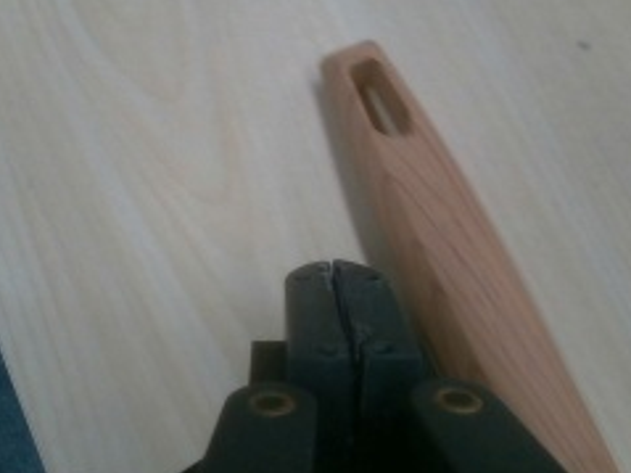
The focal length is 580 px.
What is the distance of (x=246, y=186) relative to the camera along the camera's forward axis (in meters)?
0.14

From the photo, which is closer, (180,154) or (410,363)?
(410,363)

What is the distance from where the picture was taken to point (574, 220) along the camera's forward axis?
0.492 ft

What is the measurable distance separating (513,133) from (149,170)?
94mm

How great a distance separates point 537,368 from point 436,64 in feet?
0.27

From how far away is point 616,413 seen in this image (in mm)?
141

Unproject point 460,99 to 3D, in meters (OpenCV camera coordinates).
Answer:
(0.038, -0.036, 0.155)

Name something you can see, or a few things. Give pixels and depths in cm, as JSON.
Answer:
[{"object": "wooden handle", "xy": [439, 231], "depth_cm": 12.9}]

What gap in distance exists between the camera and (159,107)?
14.8 cm

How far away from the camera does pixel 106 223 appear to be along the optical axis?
0.14m

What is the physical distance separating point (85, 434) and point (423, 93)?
12.0cm

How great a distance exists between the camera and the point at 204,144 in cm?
14.7

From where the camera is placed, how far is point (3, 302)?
0.13m

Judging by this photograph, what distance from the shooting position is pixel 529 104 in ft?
0.51

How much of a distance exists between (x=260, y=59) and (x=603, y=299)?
0.11 metres

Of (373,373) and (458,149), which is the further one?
(458,149)

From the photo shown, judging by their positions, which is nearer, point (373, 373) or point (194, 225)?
point (373, 373)

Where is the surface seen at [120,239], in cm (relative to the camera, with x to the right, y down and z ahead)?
(-4.9, 0.1, 14.0)
